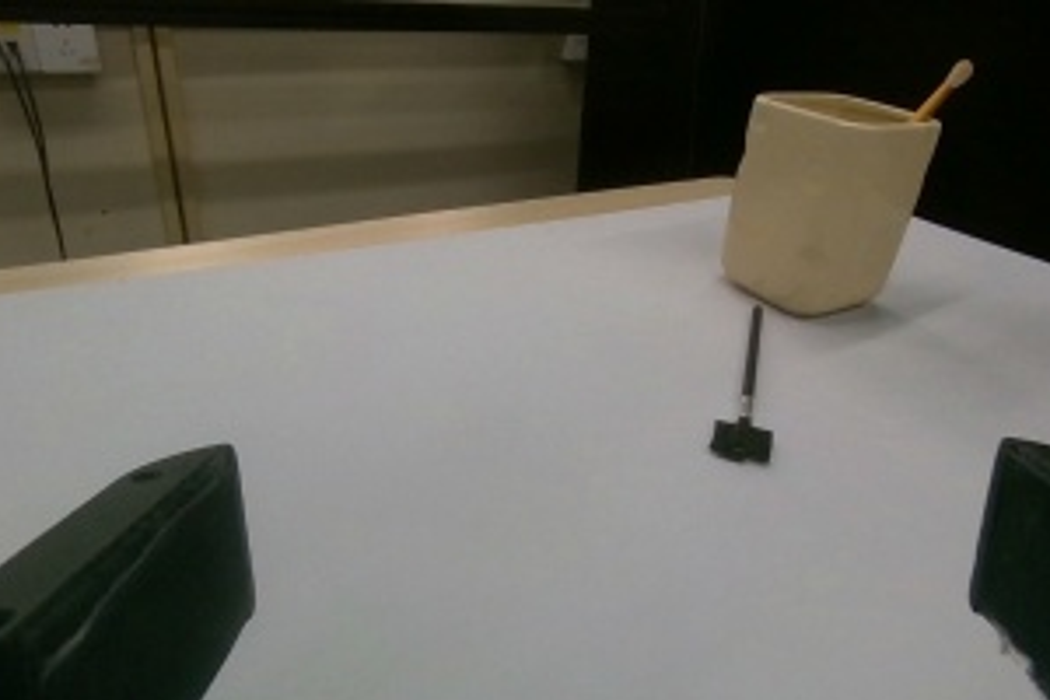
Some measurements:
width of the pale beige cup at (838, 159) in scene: 9cm.
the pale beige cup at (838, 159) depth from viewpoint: 39cm.
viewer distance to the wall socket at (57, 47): 118cm.
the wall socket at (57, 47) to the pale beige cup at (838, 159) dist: 129cm.
